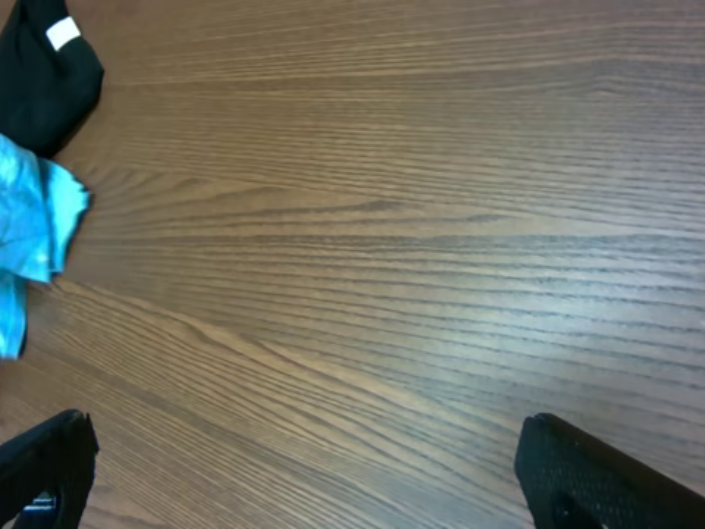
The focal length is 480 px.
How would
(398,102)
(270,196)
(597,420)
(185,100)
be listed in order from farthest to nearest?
1. (185,100)
2. (270,196)
3. (398,102)
4. (597,420)

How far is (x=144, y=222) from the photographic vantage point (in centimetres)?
43.2

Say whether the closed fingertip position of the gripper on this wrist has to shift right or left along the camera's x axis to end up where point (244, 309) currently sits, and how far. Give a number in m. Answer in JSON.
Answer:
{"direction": "left", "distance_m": 0.076}

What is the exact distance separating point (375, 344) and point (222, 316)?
0.132 metres

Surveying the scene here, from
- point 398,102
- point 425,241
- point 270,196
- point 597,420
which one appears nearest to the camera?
point 597,420

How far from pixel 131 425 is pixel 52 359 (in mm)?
132

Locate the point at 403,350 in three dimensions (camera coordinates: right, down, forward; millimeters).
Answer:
(32, 56, 318)

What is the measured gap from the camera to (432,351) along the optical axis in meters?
0.310

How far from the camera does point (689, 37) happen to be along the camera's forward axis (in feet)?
0.931

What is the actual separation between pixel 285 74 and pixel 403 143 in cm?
12.8

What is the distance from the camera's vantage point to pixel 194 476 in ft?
1.198

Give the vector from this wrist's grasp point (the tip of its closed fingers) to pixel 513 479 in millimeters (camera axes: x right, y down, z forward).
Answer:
(101, 89, 187)

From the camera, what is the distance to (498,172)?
12.30 inches

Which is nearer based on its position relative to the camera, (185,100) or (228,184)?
(228,184)

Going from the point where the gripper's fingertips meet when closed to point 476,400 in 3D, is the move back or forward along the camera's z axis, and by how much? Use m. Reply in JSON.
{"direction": "forward", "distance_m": 0.201}

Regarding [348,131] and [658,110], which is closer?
[658,110]

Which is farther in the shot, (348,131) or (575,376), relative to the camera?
(348,131)

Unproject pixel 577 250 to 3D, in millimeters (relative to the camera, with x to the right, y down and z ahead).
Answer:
(129, -8, 288)

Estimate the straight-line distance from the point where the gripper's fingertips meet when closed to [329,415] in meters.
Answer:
0.246

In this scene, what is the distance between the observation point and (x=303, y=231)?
36.2cm

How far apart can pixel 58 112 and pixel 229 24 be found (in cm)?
21.3

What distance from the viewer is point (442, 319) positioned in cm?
31.1

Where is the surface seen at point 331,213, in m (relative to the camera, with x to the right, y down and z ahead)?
(-0.017, -0.038, 0.355)

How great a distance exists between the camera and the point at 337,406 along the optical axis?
329 mm

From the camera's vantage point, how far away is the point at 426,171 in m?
0.332

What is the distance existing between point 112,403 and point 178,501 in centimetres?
11.0

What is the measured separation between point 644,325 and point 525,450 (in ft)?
0.693
